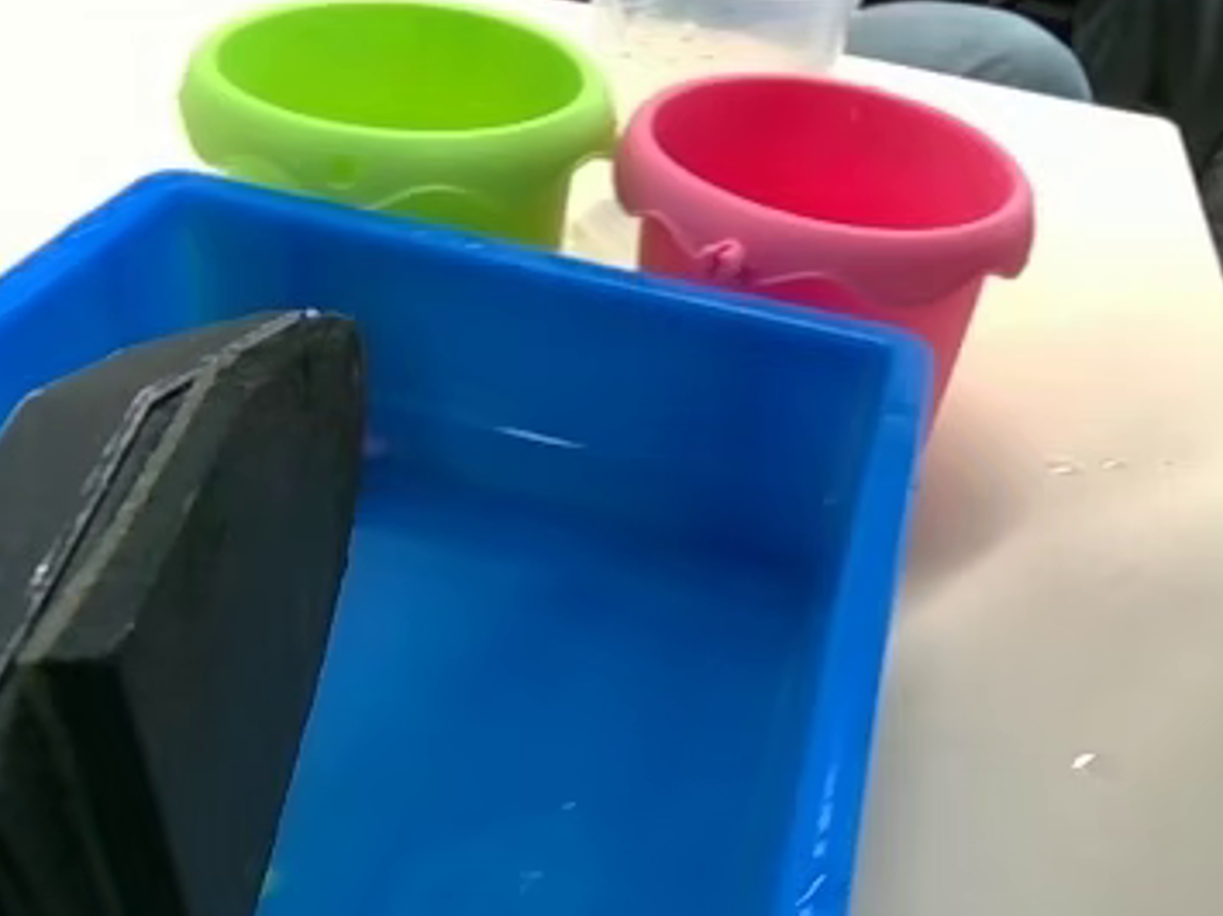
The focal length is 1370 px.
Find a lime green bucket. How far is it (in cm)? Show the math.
Pixel: (322, 129)
Edges: (196, 55), (609, 150)
Apparent size = √((609 − 196)² + (150 − 55)²) = 424 px
Real size ≈ 11.0 cm
Depth = focal length × real size ÷ apparent size = 1370 × 11.0 ÷ 424 = 35.5 cm
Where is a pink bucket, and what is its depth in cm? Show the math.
Pixel: (776, 170)
Edges: (636, 116), (982, 278)
Apparent size = √((982 − 636)² + (278 − 116)²) = 382 px
Real size ≈ 10.2 cm
Depth = focal length × real size ÷ apparent size = 1370 × 10.2 ÷ 382 = 36.6 cm
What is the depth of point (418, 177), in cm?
32.8
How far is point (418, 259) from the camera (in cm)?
31.7
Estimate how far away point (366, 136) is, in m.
0.33
